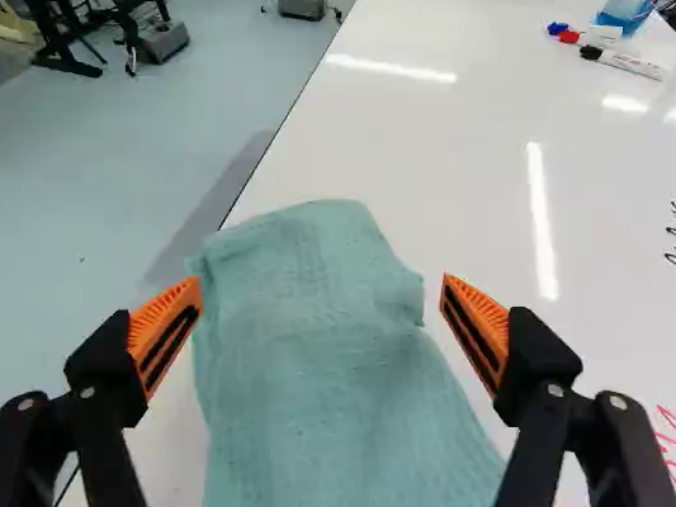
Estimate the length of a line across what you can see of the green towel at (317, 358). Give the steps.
Real size ≈ 14.4 cm
Edges: (196, 365), (439, 352)
Size in pixels = √((439 - 196)² + (365 - 352)²) = 243 px
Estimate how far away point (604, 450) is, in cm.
9.5
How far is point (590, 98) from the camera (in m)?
0.39
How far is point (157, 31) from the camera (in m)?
1.97
